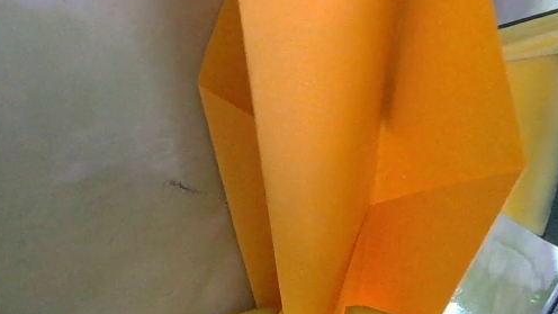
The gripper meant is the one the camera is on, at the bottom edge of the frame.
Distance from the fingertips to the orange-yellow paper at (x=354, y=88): 0.05 m.
